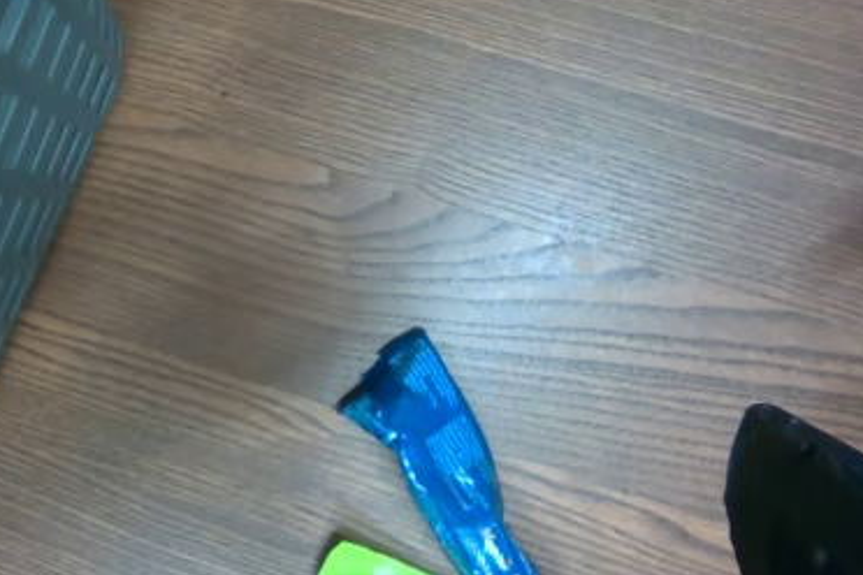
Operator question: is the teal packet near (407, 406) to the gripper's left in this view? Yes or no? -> No
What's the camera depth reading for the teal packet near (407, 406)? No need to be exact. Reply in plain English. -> Looks like 38 cm.
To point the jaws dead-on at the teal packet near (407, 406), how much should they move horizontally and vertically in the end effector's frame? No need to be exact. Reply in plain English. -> Move the gripper 4 cm to the right and 20 cm down.
